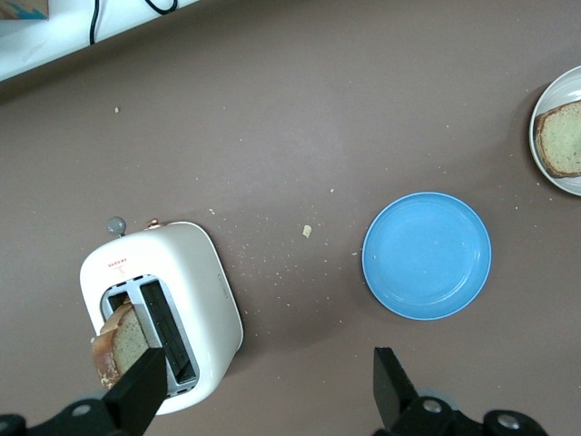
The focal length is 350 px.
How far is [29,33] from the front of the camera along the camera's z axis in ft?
1.823

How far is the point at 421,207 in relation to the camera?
1.795 feet

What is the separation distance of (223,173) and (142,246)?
19.6 centimetres

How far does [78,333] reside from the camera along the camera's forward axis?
0.585 meters

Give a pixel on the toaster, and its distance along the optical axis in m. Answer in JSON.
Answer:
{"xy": [182, 291], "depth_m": 0.412}

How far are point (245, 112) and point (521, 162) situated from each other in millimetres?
441

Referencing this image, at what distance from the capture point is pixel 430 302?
558 mm

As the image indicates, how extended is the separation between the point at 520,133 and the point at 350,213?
0.292 metres

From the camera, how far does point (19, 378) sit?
0.594 meters

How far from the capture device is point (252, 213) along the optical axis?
0.564 meters

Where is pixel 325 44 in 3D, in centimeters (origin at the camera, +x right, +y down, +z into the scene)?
(5.0, -27.5, 54.4)

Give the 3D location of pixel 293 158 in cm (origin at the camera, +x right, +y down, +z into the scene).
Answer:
(0.0, -10.0, 55.7)

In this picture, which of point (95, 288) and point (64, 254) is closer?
point (95, 288)

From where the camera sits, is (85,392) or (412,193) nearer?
(412,193)

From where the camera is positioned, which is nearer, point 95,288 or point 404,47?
point 95,288

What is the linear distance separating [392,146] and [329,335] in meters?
0.320

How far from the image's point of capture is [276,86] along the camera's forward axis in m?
0.550

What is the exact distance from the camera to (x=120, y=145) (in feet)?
1.848
